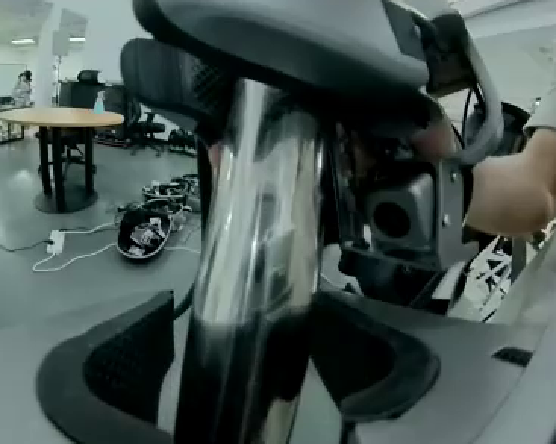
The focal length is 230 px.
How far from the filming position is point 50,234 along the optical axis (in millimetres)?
1111

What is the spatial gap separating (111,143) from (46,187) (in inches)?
76.66

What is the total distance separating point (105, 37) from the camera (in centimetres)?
251.4

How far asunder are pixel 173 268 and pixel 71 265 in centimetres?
61.0

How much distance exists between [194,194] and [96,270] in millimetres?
1157

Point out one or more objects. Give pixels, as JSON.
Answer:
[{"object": "chrome tube", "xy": [250, 300]}]

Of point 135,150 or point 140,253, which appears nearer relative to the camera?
point 140,253

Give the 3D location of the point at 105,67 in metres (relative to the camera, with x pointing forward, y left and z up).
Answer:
(2.756, 3.023, 2.671)

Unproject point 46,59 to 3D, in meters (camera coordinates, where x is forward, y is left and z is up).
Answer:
(1.964, 3.720, 2.507)

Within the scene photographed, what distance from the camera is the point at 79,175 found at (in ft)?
6.022

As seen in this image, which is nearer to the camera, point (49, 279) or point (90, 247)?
point (49, 279)

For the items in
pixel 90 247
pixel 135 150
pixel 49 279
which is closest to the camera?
pixel 49 279

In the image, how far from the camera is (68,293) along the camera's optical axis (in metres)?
0.879

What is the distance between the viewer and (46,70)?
80.71 inches

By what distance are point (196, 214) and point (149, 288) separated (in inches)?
36.59

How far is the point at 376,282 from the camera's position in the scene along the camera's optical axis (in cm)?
86.4

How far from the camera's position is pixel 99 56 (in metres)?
2.647

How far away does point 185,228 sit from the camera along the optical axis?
1731 millimetres
